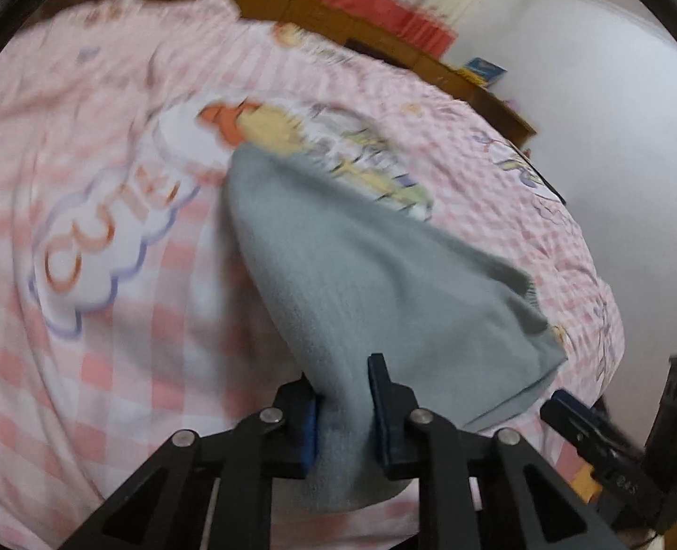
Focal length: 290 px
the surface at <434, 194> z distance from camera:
14.4 in
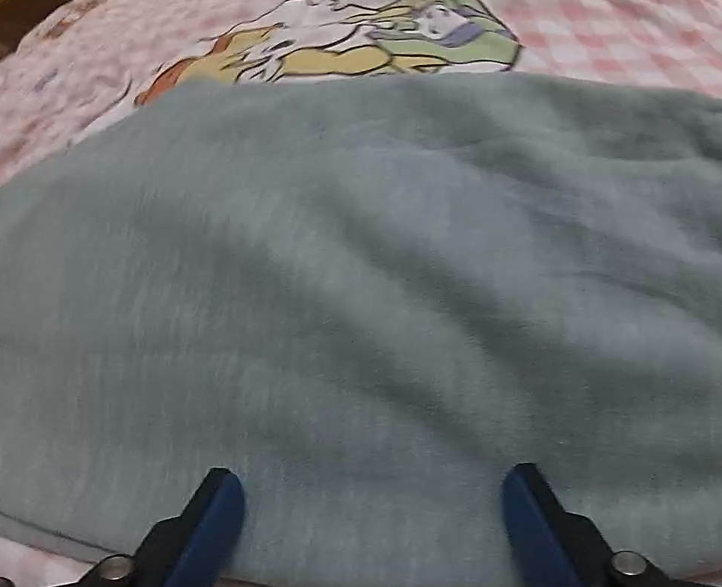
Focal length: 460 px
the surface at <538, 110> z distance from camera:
5.6 in
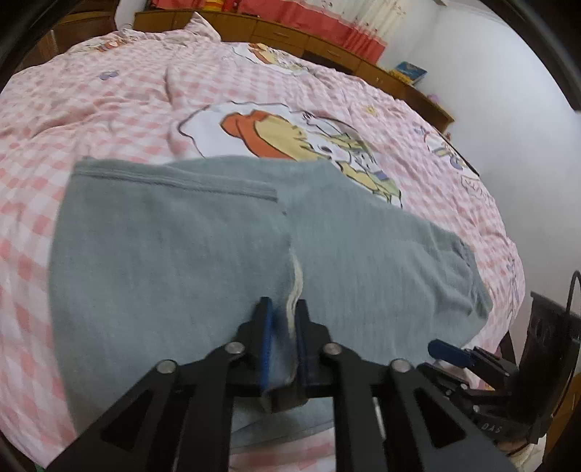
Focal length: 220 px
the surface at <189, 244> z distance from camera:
4.3 in
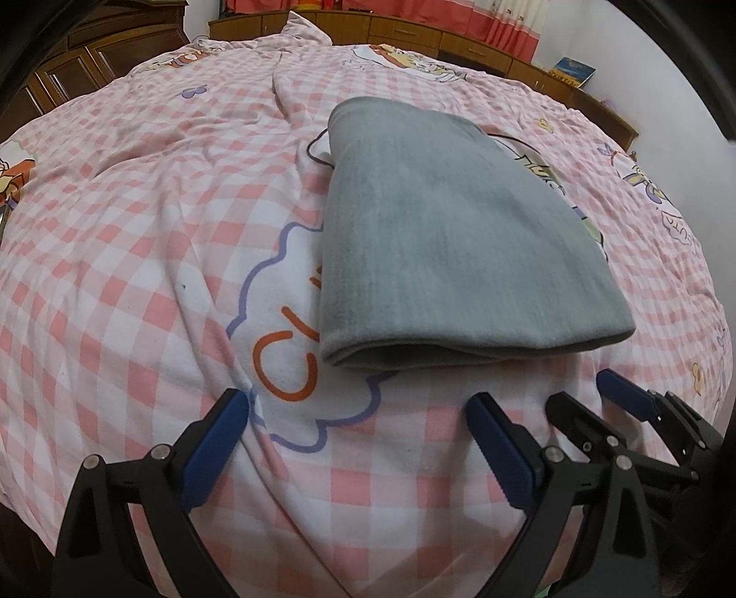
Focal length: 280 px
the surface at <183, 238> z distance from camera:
5.0 in
